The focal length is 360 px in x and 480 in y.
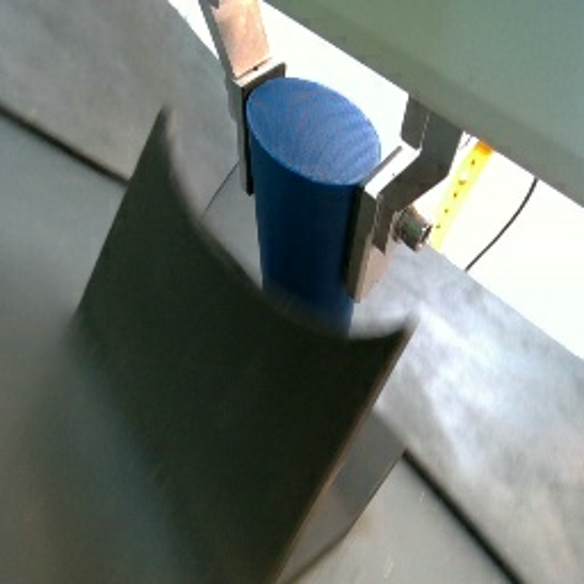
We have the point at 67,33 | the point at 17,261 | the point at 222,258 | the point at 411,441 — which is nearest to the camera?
the point at 222,258

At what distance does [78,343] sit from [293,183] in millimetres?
97

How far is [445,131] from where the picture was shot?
9.0 centimetres

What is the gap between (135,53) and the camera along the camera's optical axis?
387mm

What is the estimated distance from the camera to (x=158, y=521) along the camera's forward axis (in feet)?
0.339

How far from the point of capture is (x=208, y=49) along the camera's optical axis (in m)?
0.501

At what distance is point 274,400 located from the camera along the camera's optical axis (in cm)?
10.0

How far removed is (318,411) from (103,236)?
0.659 feet

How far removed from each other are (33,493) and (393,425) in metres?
0.266

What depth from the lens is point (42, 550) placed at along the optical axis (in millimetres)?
79

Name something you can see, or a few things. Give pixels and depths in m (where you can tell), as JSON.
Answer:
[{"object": "dark fixture", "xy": [217, 400], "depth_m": 0.110}, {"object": "yellow cable", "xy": [464, 183]}]

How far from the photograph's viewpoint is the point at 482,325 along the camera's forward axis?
36.5 centimetres

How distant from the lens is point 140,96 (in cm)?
38.7

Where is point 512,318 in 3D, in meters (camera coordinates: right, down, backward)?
(0.239, 0.019, -0.373)

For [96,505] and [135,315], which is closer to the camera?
[96,505]

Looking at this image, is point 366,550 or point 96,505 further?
point 366,550

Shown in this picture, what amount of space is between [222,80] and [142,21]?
139 millimetres

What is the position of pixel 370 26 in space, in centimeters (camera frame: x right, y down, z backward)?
(1.8, -4.3, -7.5)
